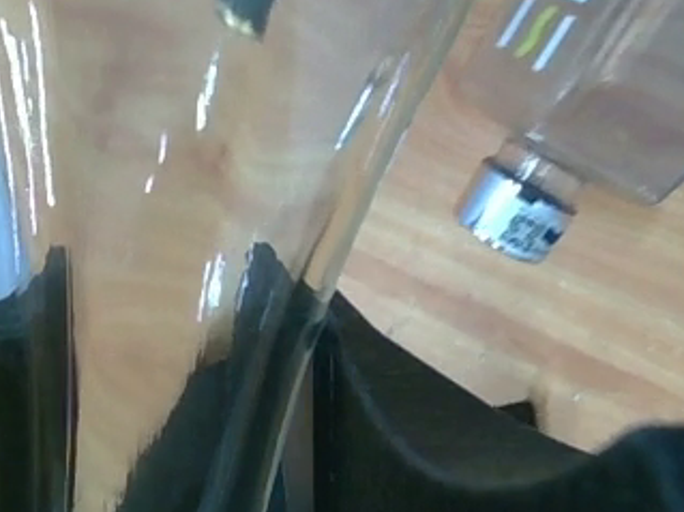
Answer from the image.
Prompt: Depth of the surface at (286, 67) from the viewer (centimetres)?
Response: About 12.2 centimetres.

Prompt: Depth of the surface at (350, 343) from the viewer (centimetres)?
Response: About 10.4 centimetres.

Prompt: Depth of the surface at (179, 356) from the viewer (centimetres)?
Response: About 11.3 centimetres.

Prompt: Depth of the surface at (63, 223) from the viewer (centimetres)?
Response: About 11.1 centimetres.

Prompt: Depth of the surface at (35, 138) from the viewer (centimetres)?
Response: About 11.1 centimetres.

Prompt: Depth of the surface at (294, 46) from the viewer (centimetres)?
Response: About 12.3 centimetres.

